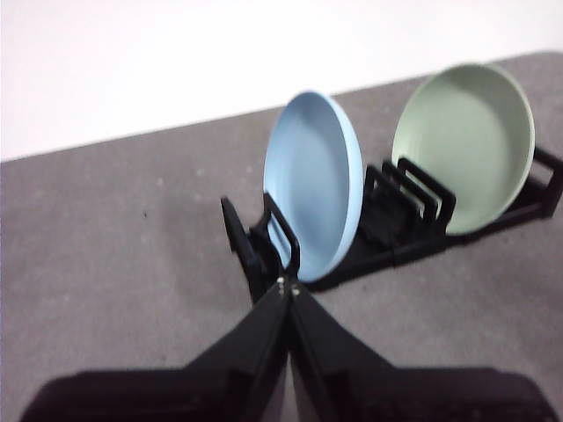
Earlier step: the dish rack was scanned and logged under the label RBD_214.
<question>Which sits in front relative to the camera, the blue plate at (316,196) or the point at (201,183)?</question>
<answer>Of the blue plate at (316,196) and the point at (201,183), the lower depth value goes to the blue plate at (316,196).</answer>
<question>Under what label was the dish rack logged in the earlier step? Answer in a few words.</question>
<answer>RBD_214</answer>
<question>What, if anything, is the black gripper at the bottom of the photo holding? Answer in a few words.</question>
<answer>Nothing</answer>
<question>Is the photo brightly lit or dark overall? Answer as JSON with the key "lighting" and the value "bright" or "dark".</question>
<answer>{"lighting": "bright"}</answer>
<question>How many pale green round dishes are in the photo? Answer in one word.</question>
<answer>One</answer>
<question>ok so the point at (542,125) and the point at (32,268), which one is further away from the camera in this shot</question>
<answer>Of the pair the point at (542,125) and the point at (32,268), the one farther out is the point at (542,125).</answer>
<question>Based on this photo, what's the distance between the blue plate at (316,196) and the point at (201,183)? Use millimetres.</question>
<answer>The distance of the blue plate at (316,196) from the point at (201,183) is about 252mm.</answer>
